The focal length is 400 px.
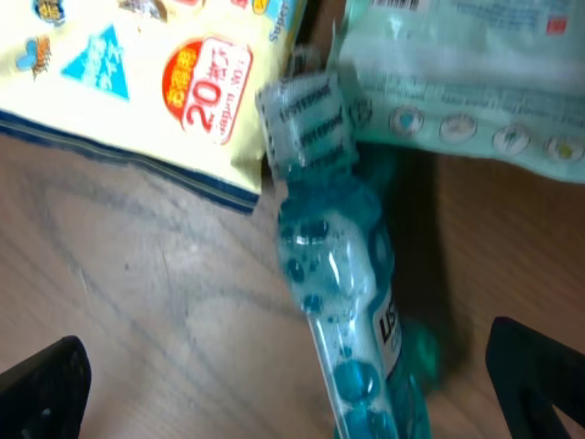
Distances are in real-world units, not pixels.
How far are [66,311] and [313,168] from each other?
0.178 m

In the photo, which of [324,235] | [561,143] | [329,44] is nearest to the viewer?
[324,235]

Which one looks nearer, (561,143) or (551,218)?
(561,143)

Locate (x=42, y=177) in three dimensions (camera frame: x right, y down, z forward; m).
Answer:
(-0.131, -0.022, 0.199)

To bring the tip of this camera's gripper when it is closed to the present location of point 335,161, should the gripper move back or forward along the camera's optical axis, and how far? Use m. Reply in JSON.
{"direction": "forward", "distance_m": 0.041}

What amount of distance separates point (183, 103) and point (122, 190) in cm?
6.7

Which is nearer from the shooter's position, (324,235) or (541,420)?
(541,420)

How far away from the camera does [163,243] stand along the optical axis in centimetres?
20.1

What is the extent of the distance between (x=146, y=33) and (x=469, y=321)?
19.2 cm

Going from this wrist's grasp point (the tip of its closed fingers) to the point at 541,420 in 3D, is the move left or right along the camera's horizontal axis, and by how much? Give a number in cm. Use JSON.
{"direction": "right", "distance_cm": 5.5}

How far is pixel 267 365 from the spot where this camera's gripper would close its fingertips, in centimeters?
12.8

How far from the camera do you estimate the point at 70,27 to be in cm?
15.5

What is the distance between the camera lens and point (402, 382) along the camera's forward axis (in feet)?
0.481

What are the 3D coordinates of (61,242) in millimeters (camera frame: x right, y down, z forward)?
(-126, 12, 209)

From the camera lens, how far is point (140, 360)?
8.83 inches

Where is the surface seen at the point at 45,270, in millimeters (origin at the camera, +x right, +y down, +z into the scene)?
(-139, 28, 215)

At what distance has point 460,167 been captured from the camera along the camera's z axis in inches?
6.84

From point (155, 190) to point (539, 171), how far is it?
16.6 cm

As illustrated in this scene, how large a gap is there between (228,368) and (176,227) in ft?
0.277

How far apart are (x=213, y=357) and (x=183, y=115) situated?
133 mm

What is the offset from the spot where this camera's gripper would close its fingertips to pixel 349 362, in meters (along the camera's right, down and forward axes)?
(0.023, 0.012, 0.034)

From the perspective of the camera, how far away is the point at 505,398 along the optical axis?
0.090 meters

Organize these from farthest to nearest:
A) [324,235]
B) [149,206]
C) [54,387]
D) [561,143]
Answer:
[149,206] → [561,143] → [324,235] → [54,387]

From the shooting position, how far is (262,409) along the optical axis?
223mm

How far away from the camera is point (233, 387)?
0.221 metres

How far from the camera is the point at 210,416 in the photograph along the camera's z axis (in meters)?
0.229

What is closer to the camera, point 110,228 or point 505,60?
point 505,60
